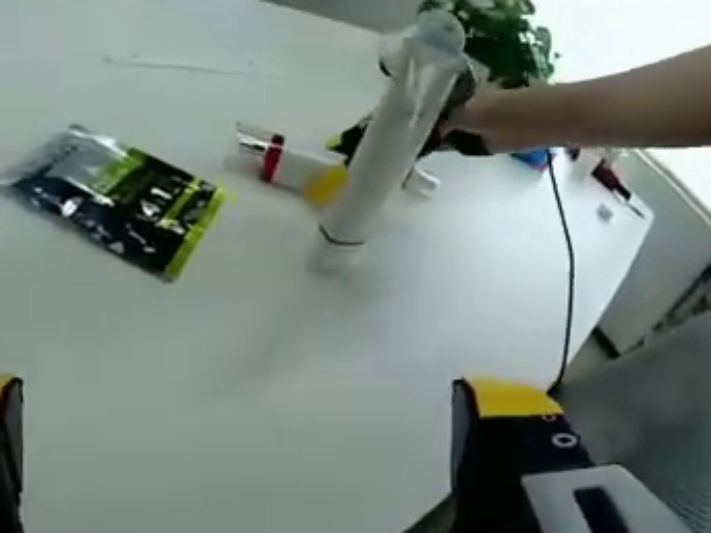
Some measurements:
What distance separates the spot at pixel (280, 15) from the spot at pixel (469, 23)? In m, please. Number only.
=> 0.515
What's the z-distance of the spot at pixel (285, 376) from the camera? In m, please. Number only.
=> 0.265
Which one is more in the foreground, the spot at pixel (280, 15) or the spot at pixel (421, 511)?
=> spot at pixel (421, 511)
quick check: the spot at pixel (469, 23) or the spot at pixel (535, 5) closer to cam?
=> spot at pixel (469, 23)
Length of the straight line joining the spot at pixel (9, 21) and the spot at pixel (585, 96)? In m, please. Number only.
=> 0.726
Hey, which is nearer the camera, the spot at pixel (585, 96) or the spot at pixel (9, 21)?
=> spot at pixel (585, 96)
